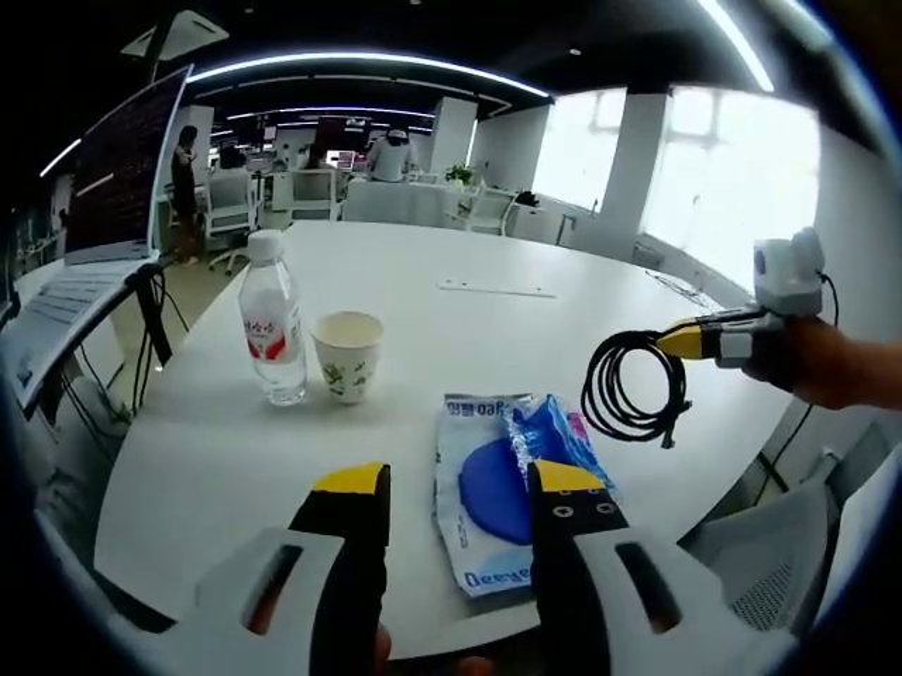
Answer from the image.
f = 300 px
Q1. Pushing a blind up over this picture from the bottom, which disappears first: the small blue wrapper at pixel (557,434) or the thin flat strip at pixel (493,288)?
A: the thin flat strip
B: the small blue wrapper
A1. B

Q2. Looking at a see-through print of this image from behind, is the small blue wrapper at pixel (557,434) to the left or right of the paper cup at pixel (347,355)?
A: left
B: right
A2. A

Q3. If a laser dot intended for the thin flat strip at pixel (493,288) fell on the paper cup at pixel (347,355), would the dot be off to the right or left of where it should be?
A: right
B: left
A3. B

